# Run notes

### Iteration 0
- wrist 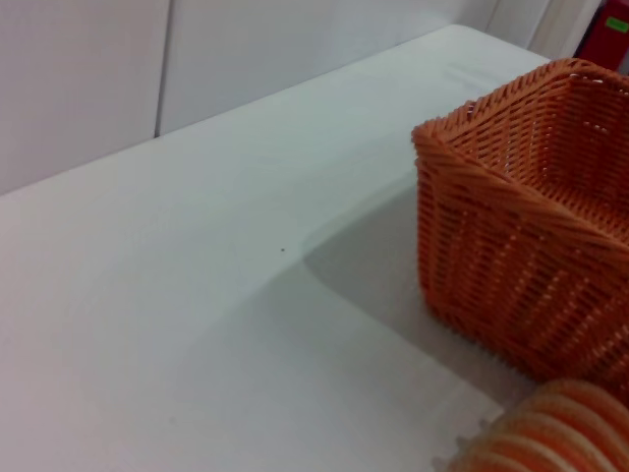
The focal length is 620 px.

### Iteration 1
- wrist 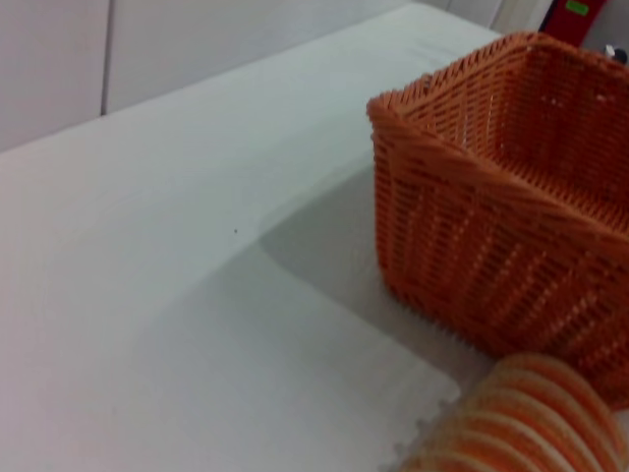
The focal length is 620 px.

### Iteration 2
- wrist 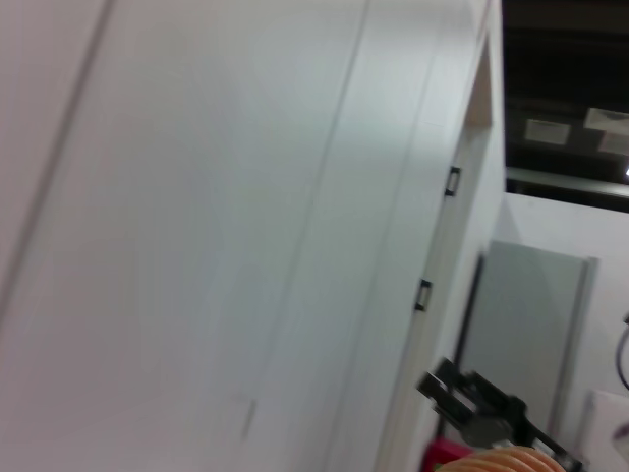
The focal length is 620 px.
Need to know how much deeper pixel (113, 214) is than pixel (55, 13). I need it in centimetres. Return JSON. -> {"answer_cm": 6.9}
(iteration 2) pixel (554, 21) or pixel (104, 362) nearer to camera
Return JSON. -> {"answer": "pixel (104, 362)"}
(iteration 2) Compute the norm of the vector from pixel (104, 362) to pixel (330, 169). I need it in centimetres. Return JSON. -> {"answer_cm": 42.4}
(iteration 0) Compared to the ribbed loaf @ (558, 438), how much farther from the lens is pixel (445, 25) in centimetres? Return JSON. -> {"answer_cm": 60.3}
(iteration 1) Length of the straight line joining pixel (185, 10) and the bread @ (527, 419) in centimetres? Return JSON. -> {"answer_cm": 33.4}
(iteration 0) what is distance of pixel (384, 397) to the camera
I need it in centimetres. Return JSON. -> {"answer_cm": 28.1}
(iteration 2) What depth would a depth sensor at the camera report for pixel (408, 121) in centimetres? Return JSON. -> {"answer_cm": 108.7}
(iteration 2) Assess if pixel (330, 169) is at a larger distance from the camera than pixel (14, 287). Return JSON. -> {"answer": true}
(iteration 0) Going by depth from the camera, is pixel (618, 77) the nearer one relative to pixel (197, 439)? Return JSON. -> {"answer": false}
